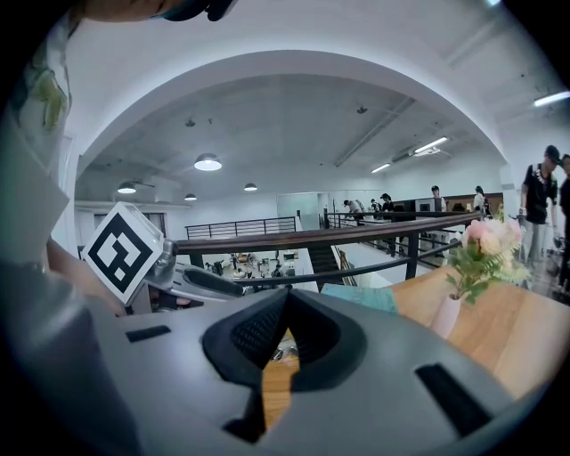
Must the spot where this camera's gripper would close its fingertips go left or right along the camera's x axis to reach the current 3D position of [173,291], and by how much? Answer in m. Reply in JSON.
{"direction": "left", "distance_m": 0.105}

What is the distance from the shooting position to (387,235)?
608mm

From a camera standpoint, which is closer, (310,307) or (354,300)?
(310,307)

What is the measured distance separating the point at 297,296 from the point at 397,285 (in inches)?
23.51

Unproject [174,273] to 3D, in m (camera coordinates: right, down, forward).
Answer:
(-0.133, 0.057, 0.125)

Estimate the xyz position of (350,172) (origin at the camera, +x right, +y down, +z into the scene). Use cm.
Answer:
(263.8, -222.4, 515.0)

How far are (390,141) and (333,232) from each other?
16.175 ft

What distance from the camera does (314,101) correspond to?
83.06 inches

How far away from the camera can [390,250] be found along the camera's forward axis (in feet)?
7.786

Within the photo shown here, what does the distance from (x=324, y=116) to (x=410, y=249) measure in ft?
10.947

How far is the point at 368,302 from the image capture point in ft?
1.127

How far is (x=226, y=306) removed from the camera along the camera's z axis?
73 millimetres

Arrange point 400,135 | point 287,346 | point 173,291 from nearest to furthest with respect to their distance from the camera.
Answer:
1. point 173,291
2. point 287,346
3. point 400,135

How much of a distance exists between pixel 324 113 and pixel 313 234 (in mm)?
3276

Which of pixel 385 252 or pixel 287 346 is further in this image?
pixel 385 252

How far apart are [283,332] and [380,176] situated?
6.920 m

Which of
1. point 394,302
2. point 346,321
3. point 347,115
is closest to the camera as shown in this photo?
point 346,321

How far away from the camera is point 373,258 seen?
290.4 centimetres

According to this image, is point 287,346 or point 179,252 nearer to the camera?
point 287,346

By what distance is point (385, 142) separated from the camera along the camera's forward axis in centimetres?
345.4

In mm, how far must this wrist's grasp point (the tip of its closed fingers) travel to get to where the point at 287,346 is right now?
280

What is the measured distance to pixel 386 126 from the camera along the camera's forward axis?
8.634 feet

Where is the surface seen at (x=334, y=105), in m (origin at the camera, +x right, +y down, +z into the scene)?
(0.994, -2.548, 2.215)

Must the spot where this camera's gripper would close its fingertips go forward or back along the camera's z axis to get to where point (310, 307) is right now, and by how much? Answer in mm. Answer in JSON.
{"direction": "back", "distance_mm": 27}

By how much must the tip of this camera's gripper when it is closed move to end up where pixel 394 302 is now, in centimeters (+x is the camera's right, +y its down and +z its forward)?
(33.1, 18.2, 20.6)

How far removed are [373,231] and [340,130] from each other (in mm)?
3825

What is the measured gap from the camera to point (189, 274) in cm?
16.4
